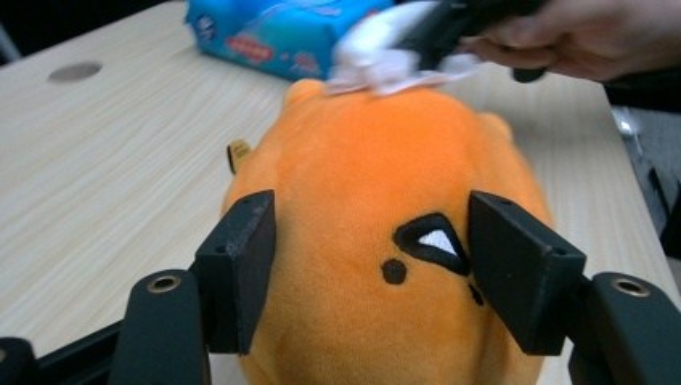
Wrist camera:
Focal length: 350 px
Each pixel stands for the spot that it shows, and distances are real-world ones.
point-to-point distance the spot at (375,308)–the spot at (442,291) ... 1.7 centimetres.
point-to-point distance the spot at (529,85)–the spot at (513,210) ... 31.2 centimetres.
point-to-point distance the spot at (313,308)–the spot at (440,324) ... 3.1 centimetres.
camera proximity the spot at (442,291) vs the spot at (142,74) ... The spot at (442,291).
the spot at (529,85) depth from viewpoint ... 33.9 centimetres.
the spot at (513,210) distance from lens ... 8.4 centimetres.
